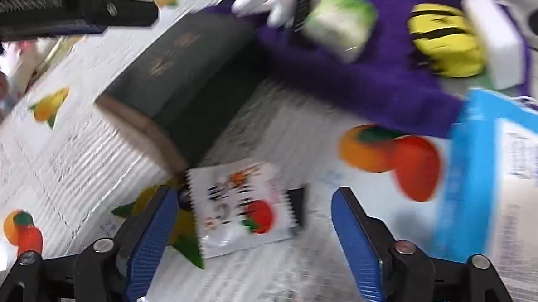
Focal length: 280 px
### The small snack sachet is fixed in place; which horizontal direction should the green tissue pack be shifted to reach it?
left

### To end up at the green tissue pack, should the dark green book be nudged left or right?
right

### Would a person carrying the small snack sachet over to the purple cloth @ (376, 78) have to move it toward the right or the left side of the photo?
right

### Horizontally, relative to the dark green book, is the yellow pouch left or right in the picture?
right

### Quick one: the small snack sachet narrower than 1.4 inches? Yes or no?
no

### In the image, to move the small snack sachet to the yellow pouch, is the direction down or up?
up

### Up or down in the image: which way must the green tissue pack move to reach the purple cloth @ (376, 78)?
down

